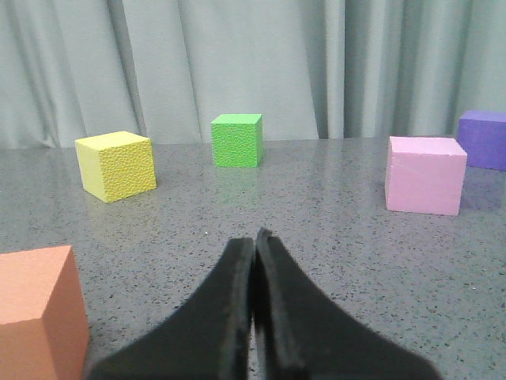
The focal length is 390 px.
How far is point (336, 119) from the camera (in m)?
0.645
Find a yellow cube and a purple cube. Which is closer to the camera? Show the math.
Yellow cube: at (116, 162), depth ≈ 41.2 cm
Purple cube: at (482, 128), depth ≈ 47.3 cm
Compare the depths: 41.2 < 47.3
Closer to the camera: yellow cube
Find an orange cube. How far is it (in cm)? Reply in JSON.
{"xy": [44, 336], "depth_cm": 15.9}
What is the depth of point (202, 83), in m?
0.630
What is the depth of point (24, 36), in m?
0.603
